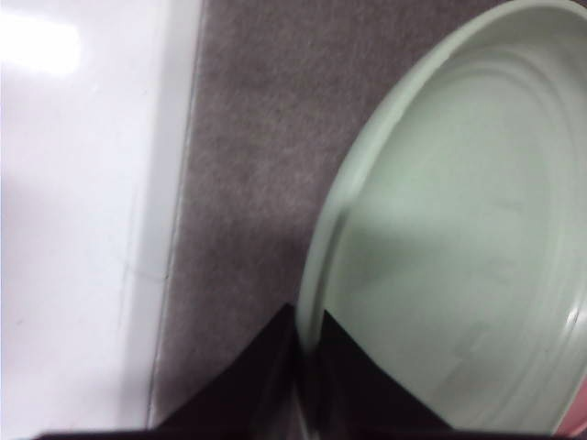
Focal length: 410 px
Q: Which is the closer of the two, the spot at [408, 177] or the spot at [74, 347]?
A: the spot at [408, 177]
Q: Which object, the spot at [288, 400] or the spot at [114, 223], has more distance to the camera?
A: the spot at [114, 223]
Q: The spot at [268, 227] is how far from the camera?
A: 194 millimeters
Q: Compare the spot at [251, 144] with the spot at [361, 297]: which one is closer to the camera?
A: the spot at [361, 297]
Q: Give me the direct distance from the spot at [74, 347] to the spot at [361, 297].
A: 130 millimeters
